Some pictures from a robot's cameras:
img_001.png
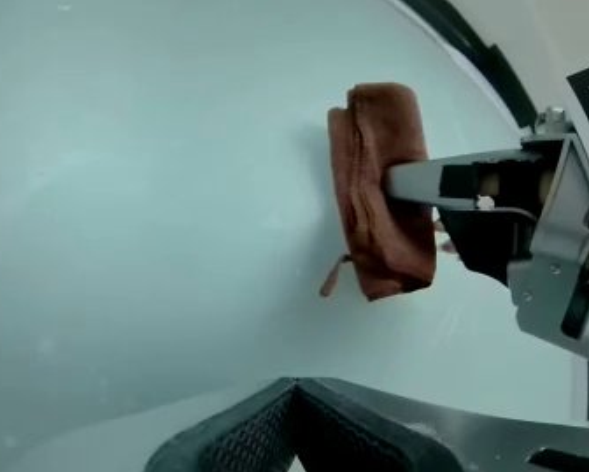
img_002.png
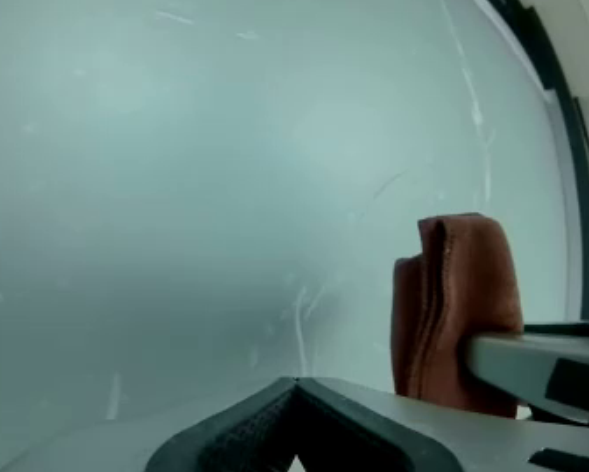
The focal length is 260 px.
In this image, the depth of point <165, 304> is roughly 14.9 cm.
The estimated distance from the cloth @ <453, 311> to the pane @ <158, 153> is 19.7 cm.
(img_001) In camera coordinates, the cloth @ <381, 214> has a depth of 18.5 cm.
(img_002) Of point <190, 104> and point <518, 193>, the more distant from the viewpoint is point <518, 193>.
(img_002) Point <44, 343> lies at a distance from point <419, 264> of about 22.4 cm.
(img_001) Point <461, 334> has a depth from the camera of 24.5 cm.
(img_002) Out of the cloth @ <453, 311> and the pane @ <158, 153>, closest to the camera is the cloth.
